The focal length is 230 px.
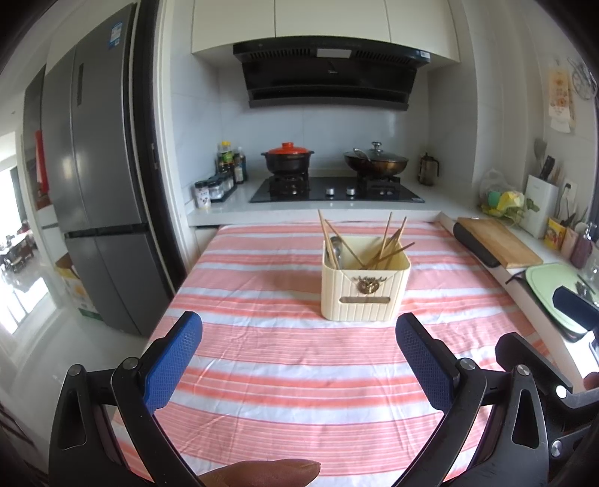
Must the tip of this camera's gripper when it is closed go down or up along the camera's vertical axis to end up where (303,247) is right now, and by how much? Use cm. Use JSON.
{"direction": "up", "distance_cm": 3.6}

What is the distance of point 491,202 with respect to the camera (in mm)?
733

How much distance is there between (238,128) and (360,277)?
1.212m

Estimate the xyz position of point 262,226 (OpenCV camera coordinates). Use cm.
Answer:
(-13.2, -8.0, 84.7)

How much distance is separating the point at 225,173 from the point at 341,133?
69.4 cm

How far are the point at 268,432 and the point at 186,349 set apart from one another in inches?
10.51

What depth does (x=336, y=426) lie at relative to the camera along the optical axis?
0.255m

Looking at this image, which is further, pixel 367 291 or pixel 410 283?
pixel 410 283

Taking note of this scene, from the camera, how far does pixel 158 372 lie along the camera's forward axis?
66 millimetres

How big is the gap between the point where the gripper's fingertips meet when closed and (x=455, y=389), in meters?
0.094

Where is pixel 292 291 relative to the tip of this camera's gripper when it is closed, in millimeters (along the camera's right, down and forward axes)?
(-11, 64, 396)

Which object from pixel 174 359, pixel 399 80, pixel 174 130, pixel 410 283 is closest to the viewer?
pixel 174 359

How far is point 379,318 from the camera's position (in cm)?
42.8

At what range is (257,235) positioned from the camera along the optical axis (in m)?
0.787

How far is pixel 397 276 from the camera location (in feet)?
1.232

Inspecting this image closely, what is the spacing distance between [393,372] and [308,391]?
14.7 centimetres

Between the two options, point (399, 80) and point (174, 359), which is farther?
point (399, 80)

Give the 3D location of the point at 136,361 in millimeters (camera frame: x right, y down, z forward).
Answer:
(-62, 44, 65)

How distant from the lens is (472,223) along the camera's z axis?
2.161ft

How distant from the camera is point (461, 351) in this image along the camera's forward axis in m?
0.330

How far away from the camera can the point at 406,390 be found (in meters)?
0.291

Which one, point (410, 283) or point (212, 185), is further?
point (212, 185)

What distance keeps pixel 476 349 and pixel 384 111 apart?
4.278ft

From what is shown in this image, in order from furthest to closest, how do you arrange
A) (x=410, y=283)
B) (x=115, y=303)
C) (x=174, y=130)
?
(x=115, y=303), (x=174, y=130), (x=410, y=283)

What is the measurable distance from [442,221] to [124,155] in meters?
1.300

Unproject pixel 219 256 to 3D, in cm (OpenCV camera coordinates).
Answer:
(-23.5, 2.4, 67.1)

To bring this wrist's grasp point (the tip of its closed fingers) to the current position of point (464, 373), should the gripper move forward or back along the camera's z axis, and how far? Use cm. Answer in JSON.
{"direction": "back", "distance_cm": 7.3}
